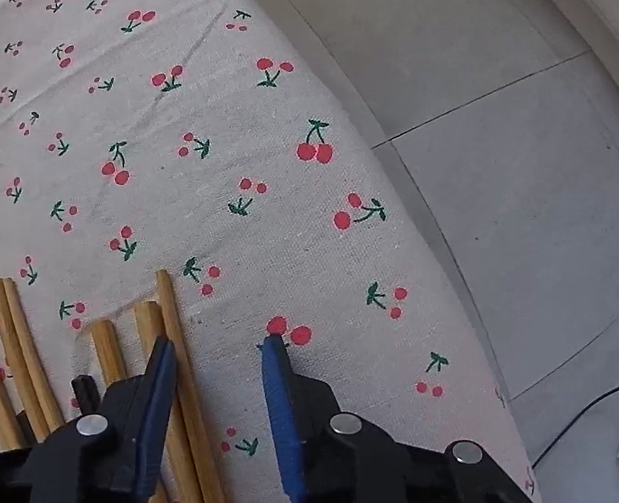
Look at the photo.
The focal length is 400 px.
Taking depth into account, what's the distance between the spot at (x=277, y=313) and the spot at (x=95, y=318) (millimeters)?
68 mm
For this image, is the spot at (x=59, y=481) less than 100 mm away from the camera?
yes
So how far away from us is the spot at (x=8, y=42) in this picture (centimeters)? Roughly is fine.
16 cm
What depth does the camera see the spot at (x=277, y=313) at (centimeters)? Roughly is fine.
13 cm
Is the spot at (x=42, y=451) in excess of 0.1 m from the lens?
no
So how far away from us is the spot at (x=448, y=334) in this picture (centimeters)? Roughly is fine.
13 cm
